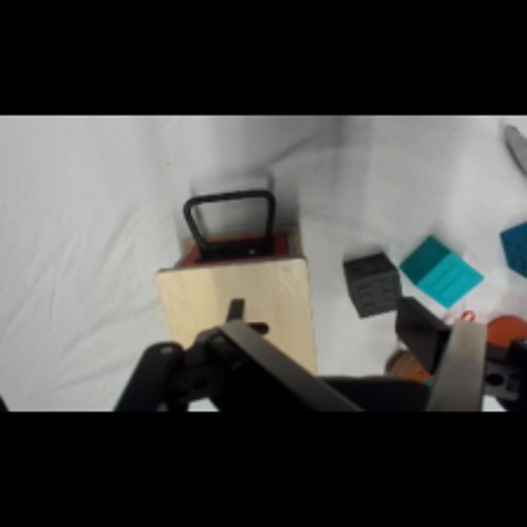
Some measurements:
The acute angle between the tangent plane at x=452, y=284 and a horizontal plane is 3°.
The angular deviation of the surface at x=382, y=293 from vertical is 86°.
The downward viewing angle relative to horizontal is 67°.
